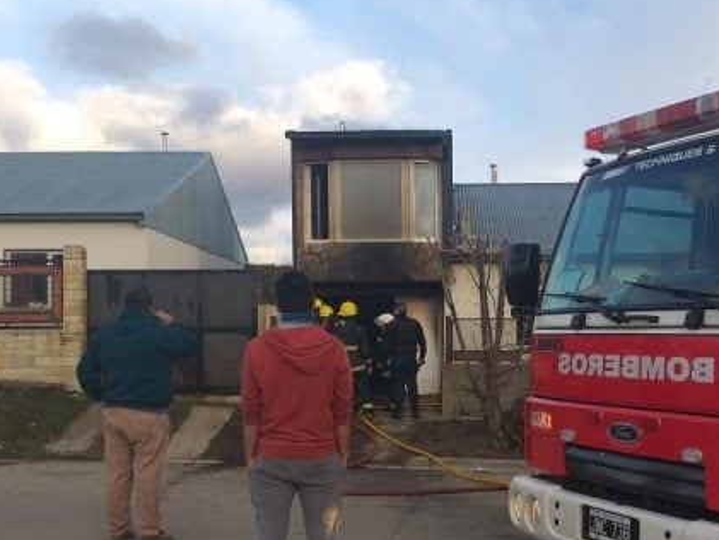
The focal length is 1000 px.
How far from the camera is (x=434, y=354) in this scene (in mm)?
18382

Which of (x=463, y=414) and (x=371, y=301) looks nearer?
(x=463, y=414)

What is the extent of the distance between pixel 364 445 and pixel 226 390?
15.1 ft

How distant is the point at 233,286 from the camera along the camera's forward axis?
16.7m

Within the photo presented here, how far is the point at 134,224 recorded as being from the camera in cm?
2248

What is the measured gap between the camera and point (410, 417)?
14.6 metres

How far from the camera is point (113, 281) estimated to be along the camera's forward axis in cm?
1677

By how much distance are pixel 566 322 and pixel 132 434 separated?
333 cm

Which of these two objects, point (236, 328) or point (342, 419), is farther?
point (236, 328)

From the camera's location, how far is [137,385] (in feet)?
22.8

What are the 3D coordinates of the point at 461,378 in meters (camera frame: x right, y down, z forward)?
(1.48, 1.57, 14.30)

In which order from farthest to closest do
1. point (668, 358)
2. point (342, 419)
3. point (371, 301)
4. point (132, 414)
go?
point (371, 301), point (132, 414), point (342, 419), point (668, 358)

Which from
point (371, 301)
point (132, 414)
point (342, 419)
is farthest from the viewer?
point (371, 301)

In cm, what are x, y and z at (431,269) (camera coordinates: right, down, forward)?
(133, -1, 1847)

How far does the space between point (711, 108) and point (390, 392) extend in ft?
35.1

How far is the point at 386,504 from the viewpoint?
882 cm

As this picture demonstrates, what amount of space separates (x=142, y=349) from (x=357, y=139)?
1242 cm

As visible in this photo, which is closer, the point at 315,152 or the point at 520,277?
the point at 520,277

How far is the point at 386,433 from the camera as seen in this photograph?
42.8 ft

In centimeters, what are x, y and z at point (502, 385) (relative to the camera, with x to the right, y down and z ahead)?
(194, 156, 1334)

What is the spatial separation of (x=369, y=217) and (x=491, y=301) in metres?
3.44

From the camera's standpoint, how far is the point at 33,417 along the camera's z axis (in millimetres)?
13505

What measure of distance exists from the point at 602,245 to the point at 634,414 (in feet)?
3.35
